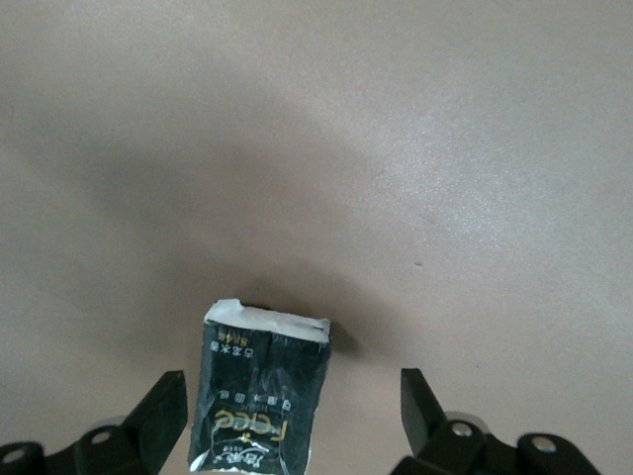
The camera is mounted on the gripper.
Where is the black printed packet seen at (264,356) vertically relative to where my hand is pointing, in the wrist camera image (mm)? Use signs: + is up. +14
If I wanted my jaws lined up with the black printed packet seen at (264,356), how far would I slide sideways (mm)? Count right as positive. -11
